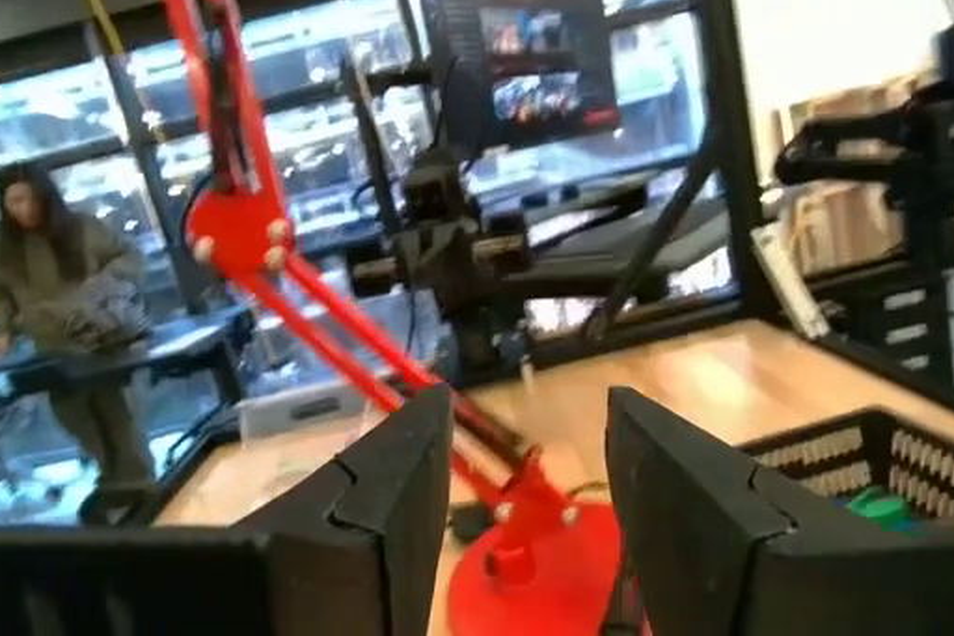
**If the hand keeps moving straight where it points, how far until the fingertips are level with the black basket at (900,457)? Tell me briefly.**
22.2 cm along the approach axis.

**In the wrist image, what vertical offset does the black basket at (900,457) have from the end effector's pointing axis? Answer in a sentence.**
That's 16.1 cm down, gripper frame.

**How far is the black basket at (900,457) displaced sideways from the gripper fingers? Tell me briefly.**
25.8 cm right.

